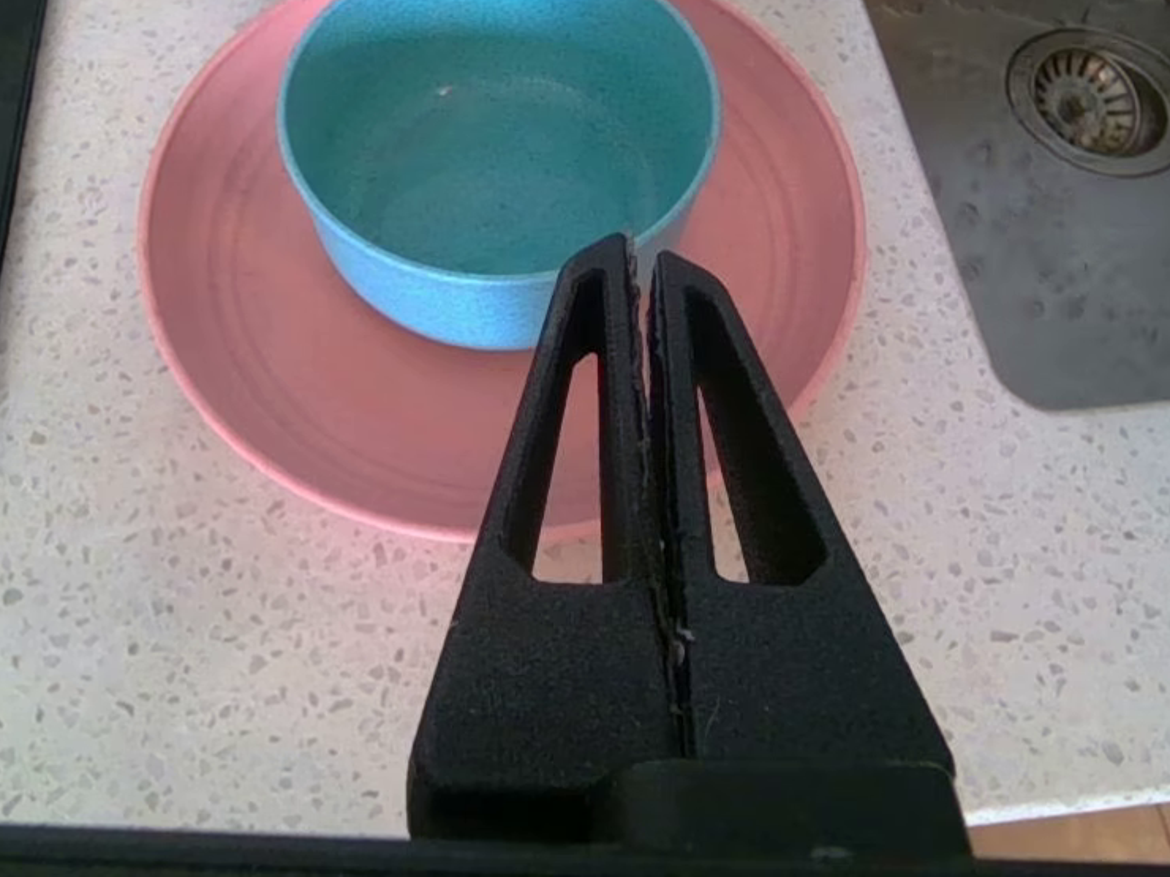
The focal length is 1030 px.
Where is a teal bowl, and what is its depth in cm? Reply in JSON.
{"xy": [497, 81], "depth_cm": 31.9}
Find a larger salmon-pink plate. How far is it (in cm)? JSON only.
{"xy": [362, 408], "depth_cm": 28.1}
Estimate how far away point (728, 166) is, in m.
0.312
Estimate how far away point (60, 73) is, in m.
0.346
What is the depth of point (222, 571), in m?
0.269
